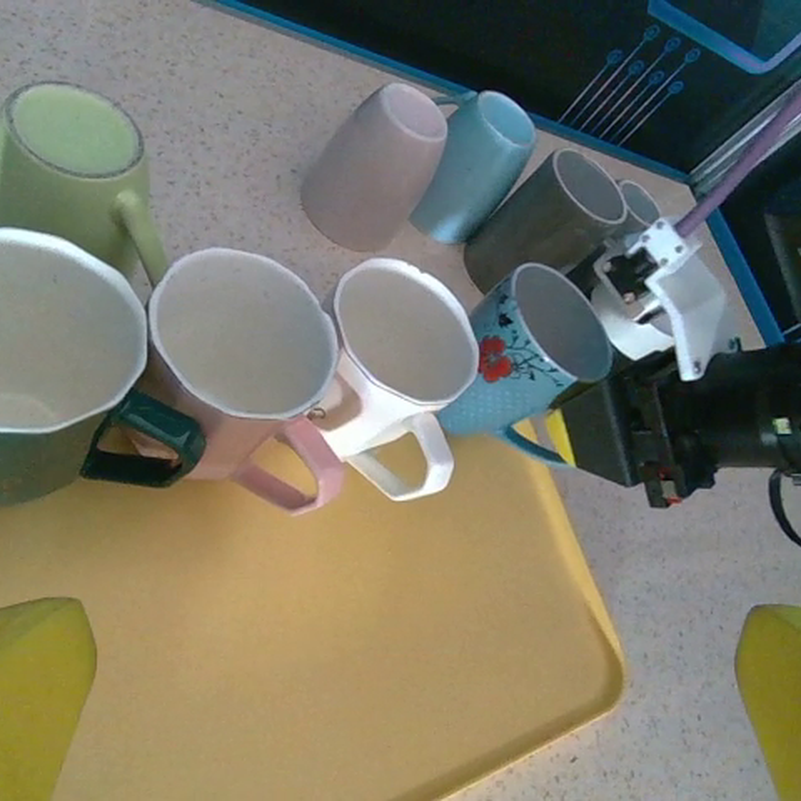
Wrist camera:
Query: Before grasping the yellow tray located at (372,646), what lateral and vertical alignment move is needed (centimetres)?
Result: 2.2 cm left, 21.1 cm down
Query: Gripper needs to go left or right to reach the pink mug located at (242,357)?
Result: left
Query: How far is the white mug located at (409,349) from where the fingertips are (centimetres)?
Result: 26.8 cm
Query: Forward distance along the approach axis, fingertips to the yellow tray (centimetres)?
Result: 18.9 cm
